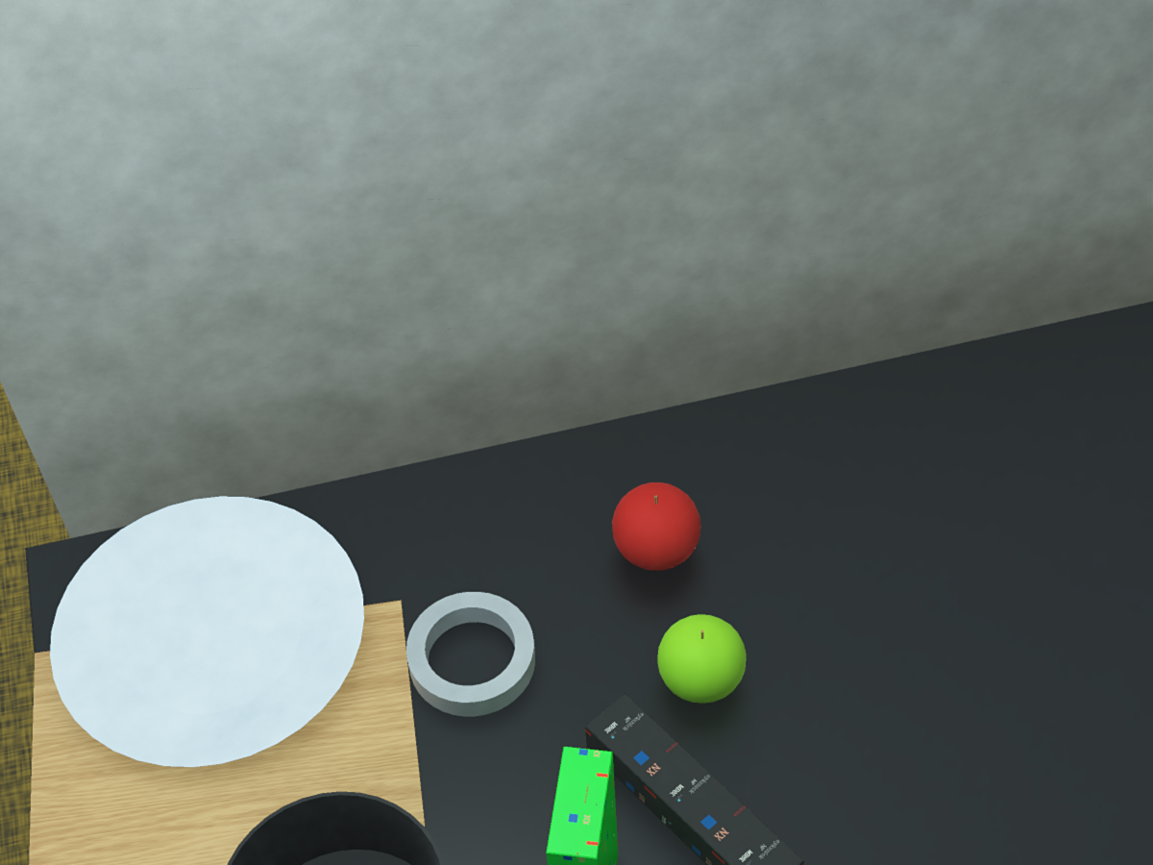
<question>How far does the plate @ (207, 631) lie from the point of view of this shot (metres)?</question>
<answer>The depth is 1.67 m.</answer>
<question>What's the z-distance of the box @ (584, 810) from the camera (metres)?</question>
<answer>Approximately 1.37 m.</answer>
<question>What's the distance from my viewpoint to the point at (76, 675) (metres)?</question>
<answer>It's roughly 1.64 m from the lens.</answer>
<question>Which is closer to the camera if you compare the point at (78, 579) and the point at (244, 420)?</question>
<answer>The point at (78, 579) sits closer.</answer>
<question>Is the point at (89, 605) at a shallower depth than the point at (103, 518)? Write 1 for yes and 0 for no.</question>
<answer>1</answer>
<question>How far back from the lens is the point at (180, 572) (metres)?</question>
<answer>Close to 1.71 m.</answer>
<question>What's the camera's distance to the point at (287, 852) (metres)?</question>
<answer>Estimated at 1.51 m.</answer>
